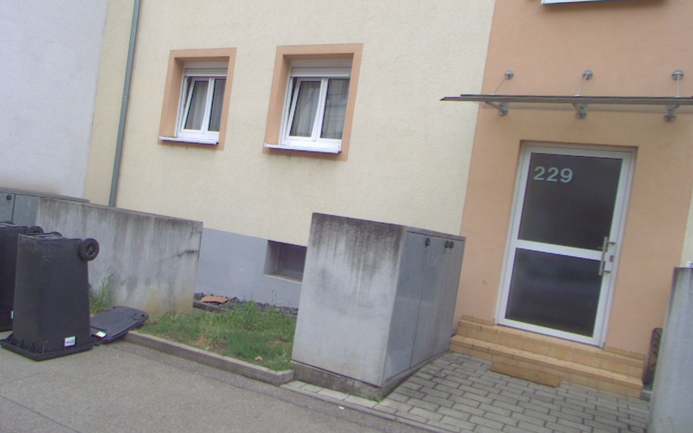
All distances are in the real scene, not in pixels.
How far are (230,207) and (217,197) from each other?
0.96 feet

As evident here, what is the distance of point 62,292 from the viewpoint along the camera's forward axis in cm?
449

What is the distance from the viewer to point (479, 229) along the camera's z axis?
675 cm

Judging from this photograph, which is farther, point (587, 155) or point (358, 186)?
point (358, 186)

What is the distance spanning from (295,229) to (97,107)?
4692 millimetres

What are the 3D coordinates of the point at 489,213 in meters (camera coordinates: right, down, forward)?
(1.65, -0.03, 6.72)

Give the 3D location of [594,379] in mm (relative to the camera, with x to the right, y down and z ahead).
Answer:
(2388, 1533, 5632)

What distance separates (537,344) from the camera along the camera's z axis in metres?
6.18

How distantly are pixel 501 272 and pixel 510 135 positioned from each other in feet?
5.01

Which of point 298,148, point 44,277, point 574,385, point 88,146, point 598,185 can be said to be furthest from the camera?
point 598,185

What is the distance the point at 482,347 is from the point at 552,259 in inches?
50.3

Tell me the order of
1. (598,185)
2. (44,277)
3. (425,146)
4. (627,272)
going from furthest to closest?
(598,185)
(425,146)
(627,272)
(44,277)

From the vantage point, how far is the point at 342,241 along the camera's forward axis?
458cm

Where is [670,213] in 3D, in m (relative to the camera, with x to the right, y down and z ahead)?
(3.23, -0.01, 5.99)

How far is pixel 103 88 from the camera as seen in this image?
9588 mm

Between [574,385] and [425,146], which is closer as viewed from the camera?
[574,385]

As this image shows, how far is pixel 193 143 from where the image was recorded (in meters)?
8.52

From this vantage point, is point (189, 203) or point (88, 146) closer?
point (189, 203)

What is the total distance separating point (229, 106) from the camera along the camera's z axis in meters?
8.39

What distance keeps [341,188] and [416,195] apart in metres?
1.05

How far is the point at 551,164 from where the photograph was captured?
662 cm

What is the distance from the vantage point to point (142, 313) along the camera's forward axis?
18.9ft

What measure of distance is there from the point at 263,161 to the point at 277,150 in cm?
30
